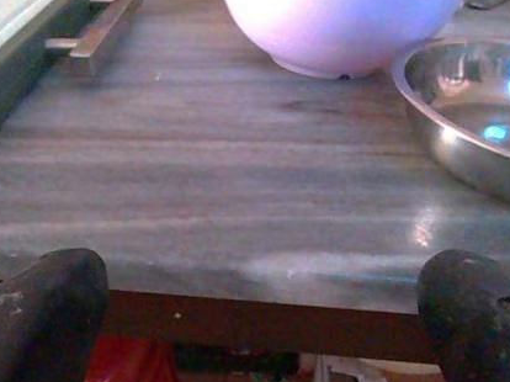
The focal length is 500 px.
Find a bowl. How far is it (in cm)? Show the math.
Location: (330, 15)
Edges: (232, 16), (450, 16)
Span in pixels = 450 - 232 = 218 px
Actual span ≈ 10.8 cm
Distance from the camera = focal length × actual span / span in pixels = 500 × 10.8 / 218 = 24.8 cm
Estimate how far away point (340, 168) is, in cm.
21.3
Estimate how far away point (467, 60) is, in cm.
25.3
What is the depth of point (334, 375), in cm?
71.6
